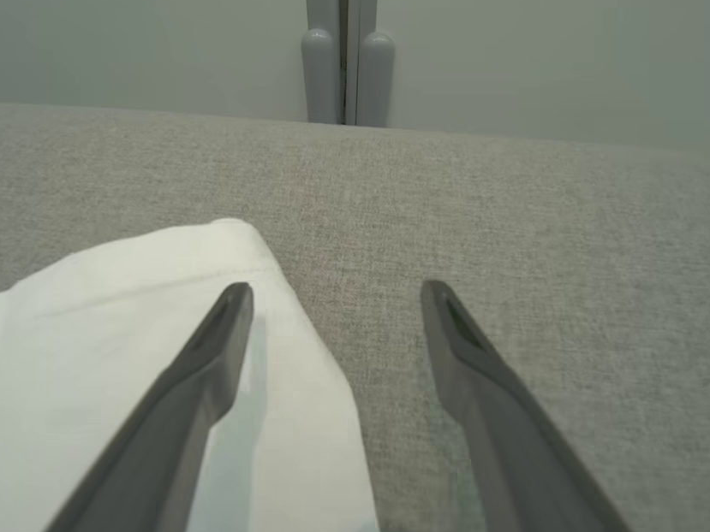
The camera is separated from point (170, 131) by 19.6 cm.
The distance between the lens and point (396, 351) is 13.1 cm.
In this image, the depth of point (170, 13) is roughly 47.8 cm.
The distance separating point (583, 253) and point (396, 351) is roughly 8.3 cm.
Comparing how far point (126, 192) and point (45, 125) are from the camera, the nearer is point (126, 192).
The distance between the lens and point (583, 253) is 16.1 cm.
